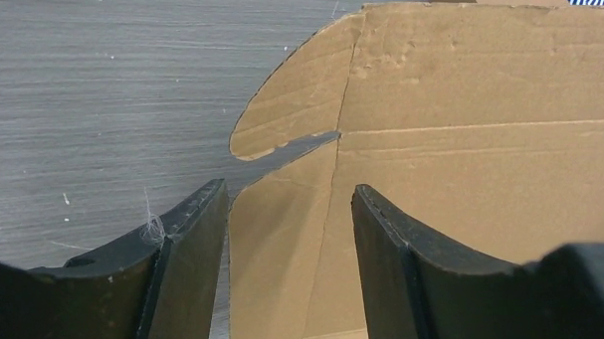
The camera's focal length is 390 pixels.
Input: Exercise: find the lateral displacement from the fingertips to the creased cardboard near (467,109). A rough figure will do.
Output: right 8 cm
Input: Tell me whether the jaws would still fall short of the creased cardboard near (467,109) once pushed 6 cm along their axis. True or false?
Output: false
